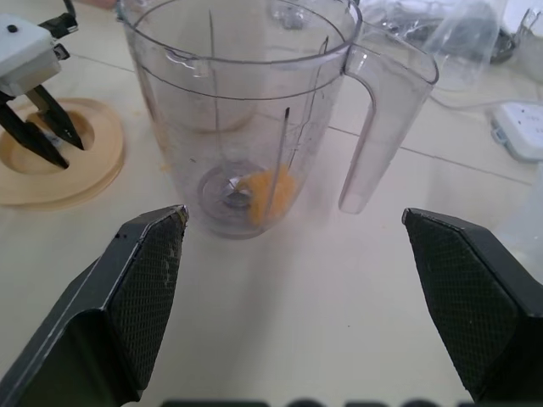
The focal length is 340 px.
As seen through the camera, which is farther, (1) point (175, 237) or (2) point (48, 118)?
(2) point (48, 118)

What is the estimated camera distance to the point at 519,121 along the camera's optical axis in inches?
16.15

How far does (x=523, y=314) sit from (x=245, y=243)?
0.237 metres

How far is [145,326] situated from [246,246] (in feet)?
0.706

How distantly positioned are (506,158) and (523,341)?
1.397 feet

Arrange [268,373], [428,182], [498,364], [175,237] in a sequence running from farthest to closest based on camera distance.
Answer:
[428,182], [268,373], [175,237], [498,364]

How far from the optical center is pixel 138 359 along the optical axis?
0.065 metres

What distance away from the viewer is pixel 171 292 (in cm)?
8.5

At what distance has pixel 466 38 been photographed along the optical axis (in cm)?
47.4

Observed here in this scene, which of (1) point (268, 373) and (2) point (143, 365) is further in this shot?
(1) point (268, 373)

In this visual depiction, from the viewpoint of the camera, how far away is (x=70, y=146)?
0.309 m

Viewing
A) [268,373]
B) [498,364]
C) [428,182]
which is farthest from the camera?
[428,182]

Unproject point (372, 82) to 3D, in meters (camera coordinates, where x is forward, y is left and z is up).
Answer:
(0.168, -0.052, 0.060)

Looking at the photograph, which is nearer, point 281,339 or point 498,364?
point 498,364

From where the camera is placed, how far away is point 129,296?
2.46 inches

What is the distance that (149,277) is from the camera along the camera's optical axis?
2.80 inches

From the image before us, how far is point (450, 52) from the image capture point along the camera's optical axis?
0.493 m

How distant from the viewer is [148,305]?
2.77 inches

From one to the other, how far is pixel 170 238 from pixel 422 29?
58.6cm

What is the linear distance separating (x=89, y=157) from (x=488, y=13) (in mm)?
528

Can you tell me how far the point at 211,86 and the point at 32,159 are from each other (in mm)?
241

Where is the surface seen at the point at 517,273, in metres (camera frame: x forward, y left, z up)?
(0.063, -0.047, -0.013)

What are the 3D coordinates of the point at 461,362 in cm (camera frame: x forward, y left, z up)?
(7.1, -4.1, -3.4)
